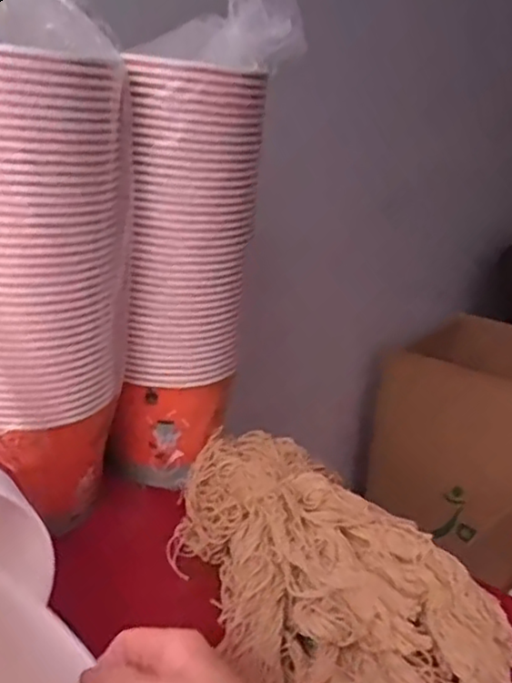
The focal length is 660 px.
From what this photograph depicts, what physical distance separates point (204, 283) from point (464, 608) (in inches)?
14.71

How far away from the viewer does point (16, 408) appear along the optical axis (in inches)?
21.94

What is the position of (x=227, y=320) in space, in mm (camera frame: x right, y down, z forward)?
(-29, -21, 671)

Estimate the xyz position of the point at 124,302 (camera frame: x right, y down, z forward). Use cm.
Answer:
(-12.6, -3.6, 63.3)

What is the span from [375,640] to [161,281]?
1.216 feet

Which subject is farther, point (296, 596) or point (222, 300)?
point (222, 300)

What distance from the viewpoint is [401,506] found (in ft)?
5.580

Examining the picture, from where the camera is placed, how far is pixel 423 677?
495mm

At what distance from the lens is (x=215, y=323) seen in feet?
2.186

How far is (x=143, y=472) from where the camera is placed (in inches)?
29.03

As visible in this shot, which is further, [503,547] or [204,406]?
[503,547]

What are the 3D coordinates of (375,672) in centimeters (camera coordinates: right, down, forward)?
(8.9, 24.8, 48.5)

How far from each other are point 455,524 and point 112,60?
1394 millimetres

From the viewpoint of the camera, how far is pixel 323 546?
560 mm

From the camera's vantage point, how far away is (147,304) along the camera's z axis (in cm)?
65.0

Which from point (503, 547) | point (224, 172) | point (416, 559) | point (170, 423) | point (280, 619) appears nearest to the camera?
point (280, 619)

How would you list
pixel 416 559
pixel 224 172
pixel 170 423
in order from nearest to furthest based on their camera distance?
pixel 416 559
pixel 224 172
pixel 170 423

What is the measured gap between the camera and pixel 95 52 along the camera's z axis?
1.863 ft

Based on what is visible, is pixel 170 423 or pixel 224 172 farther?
pixel 170 423

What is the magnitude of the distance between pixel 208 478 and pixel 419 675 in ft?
0.861

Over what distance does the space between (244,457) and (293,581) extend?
6.19 inches

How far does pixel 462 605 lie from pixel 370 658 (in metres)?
0.101

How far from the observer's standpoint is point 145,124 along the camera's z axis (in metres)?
0.605
